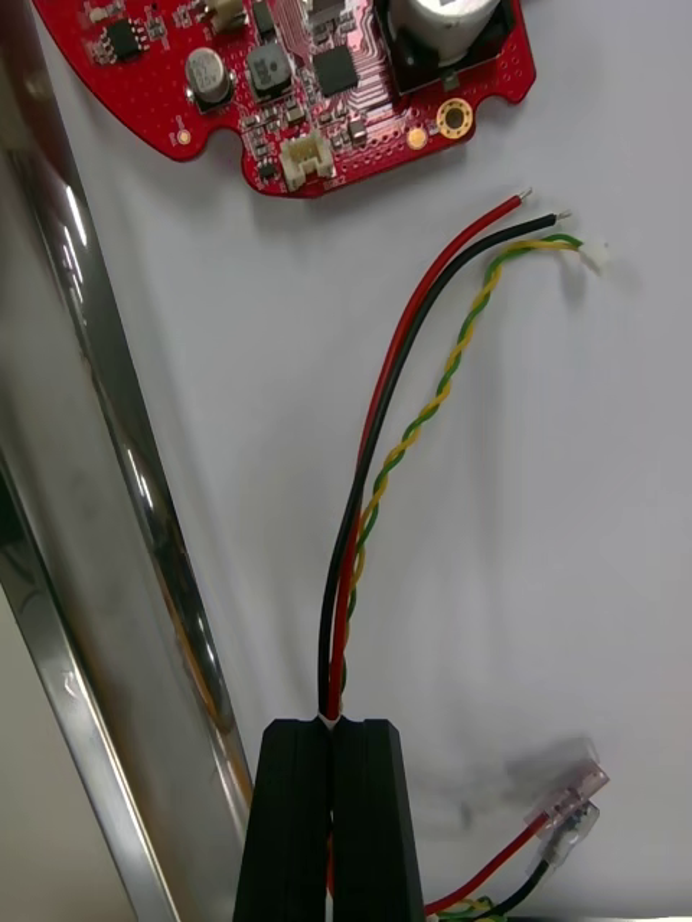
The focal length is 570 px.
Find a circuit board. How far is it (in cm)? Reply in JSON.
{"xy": [339, 97], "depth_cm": 9.4}
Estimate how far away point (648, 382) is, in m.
0.108
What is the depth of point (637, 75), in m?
0.095
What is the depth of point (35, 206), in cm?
10.6
